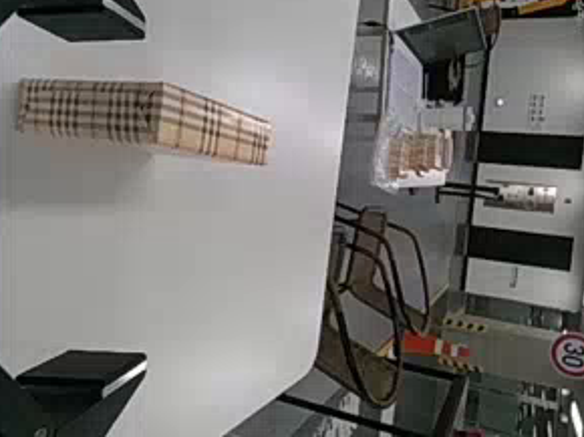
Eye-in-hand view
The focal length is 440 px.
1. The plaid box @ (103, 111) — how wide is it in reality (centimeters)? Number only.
3.1
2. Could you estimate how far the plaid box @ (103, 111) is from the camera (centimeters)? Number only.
22.1
